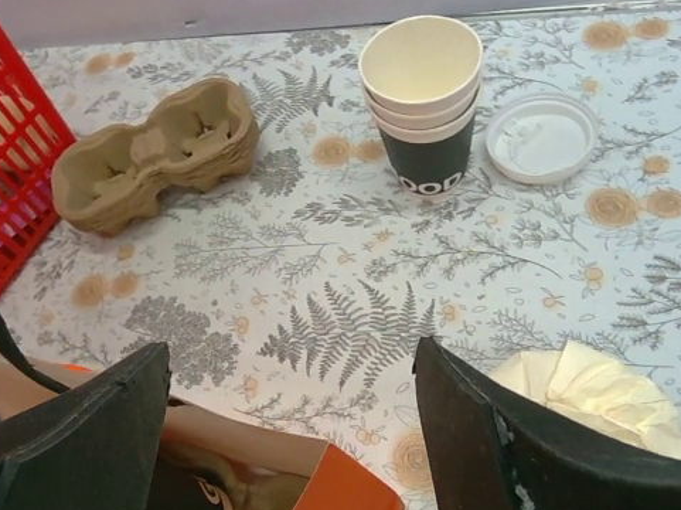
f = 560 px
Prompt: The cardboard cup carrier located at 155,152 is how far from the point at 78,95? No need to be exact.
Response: 26 cm

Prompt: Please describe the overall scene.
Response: Several disposable items rest on a pale surface patterned with grey ferns and orange botanical motifs, including stacked paper cups, a white lid, a moulded pulp carrier and a crumpled pale tissue. Part of a red lattice-sided basket is visible at the left. Two dark gripper fingers extend into the foreground, near an open container with an orange edge.

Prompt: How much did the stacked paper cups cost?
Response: The price of the cups cannot be determined from the photo.

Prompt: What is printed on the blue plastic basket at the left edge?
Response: The basket is red, not blue.

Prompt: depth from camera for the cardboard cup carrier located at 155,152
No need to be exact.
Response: 54 cm

